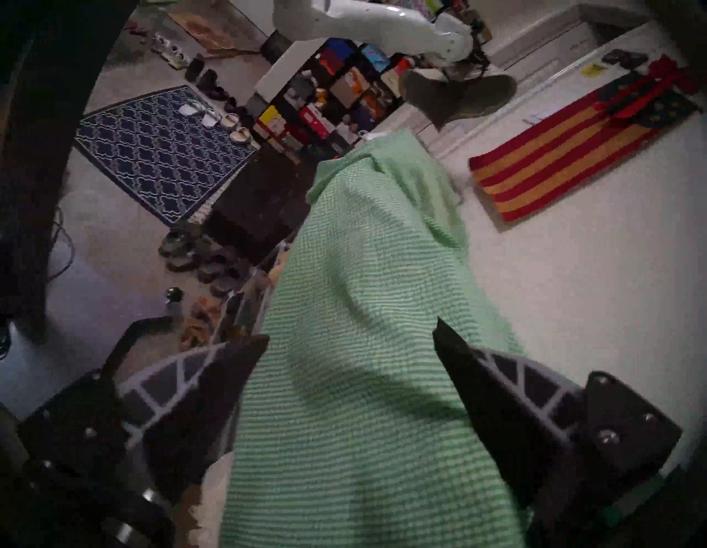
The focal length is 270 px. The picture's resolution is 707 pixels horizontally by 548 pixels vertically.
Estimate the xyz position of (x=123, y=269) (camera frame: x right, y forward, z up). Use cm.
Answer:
(-86.5, 91.6, -0.6)

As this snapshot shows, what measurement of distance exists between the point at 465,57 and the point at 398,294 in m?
0.60

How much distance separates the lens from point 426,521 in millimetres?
147

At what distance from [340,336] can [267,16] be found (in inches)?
195.85

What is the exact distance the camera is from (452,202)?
63.1 cm

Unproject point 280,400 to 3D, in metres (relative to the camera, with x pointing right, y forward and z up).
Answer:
(-0.076, 0.284, -0.146)

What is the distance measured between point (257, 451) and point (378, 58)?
2.29 metres

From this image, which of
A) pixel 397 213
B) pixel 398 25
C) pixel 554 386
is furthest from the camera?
pixel 398 25

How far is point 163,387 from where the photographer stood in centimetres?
6.7

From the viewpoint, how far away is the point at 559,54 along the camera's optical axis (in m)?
1.29

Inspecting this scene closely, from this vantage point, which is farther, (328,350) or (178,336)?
(178,336)

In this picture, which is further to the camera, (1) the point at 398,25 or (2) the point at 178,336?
(2) the point at 178,336

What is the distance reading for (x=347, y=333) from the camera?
0.914 feet

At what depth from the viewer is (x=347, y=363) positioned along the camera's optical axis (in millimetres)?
246

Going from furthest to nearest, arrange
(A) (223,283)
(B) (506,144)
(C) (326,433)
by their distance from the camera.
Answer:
(A) (223,283), (B) (506,144), (C) (326,433)

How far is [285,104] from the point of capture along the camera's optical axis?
6.525 ft

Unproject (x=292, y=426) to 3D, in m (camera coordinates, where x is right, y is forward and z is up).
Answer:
(-0.058, 0.259, -0.161)

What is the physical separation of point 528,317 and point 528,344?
0.190 ft

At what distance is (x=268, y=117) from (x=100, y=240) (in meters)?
1.63

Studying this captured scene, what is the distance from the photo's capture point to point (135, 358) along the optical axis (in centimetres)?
80.3

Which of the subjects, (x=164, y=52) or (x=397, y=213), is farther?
(x=164, y=52)

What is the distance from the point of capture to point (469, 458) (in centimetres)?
15.8

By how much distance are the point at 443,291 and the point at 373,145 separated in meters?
0.38
